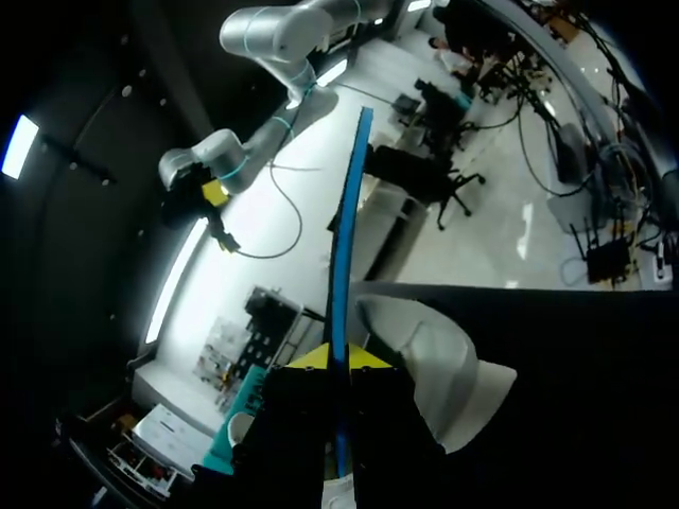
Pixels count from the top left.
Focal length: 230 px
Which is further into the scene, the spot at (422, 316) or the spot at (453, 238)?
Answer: The farther one is the spot at (453, 238).
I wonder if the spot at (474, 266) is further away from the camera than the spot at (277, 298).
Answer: No.
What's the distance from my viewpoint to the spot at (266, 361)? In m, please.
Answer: About 2.49 meters from the camera.
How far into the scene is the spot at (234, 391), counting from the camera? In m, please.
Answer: Roughly 2.73 meters from the viewpoint.
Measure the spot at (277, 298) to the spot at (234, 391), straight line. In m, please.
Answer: Somewhere around 1.78 meters.
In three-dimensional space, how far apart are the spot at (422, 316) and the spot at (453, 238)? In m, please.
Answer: About 1.88 meters.
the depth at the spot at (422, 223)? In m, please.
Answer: I'd estimate 2.59 meters.
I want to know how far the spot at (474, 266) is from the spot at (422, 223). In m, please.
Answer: Straight line: 1.39 meters.
